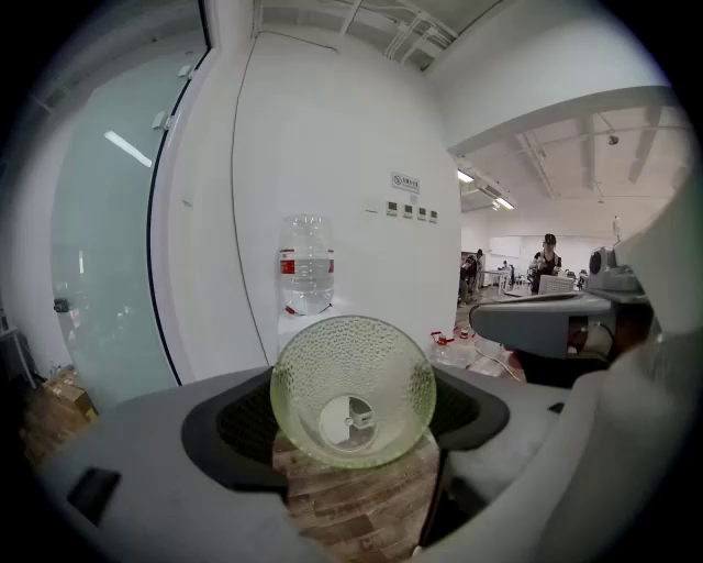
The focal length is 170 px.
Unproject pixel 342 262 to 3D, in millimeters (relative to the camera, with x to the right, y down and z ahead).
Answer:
(-63, -117, 987)

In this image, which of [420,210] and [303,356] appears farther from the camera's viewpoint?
[420,210]

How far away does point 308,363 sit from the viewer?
95 millimetres

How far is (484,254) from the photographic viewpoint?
5.48 m

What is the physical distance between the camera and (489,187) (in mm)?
3190

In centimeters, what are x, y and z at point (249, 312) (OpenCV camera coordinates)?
(-55.7, 16.9, 80.6)

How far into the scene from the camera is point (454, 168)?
1286 mm

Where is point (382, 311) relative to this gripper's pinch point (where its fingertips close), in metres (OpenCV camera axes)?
(0.204, 0.158, 1.032)

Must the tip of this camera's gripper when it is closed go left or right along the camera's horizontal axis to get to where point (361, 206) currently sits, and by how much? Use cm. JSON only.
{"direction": "right", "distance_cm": 5.0}

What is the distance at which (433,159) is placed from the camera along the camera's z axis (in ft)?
3.85

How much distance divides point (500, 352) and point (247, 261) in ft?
9.26

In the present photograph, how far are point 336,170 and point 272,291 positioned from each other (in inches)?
31.55

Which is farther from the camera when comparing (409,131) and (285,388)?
(409,131)

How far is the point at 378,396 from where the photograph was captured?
0.312 feet

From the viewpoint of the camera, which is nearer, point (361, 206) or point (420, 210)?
point (361, 206)

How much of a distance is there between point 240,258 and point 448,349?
5.236 ft

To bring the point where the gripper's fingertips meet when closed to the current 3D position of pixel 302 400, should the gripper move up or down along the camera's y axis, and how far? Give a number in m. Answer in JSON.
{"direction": "down", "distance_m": 0.023}

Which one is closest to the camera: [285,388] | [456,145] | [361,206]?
[285,388]

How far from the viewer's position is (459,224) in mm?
1374

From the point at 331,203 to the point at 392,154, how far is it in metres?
0.64

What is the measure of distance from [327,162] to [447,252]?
1.19 metres

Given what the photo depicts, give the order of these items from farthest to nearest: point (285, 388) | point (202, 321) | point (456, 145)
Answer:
point (456, 145) > point (202, 321) > point (285, 388)

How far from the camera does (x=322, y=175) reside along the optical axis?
86.3 cm

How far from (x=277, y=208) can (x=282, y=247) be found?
290 mm

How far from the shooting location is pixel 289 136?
29.44 inches

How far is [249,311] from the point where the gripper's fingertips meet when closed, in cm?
90.2

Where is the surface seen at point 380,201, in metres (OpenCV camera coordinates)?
(0.186, -0.534, 1.033)
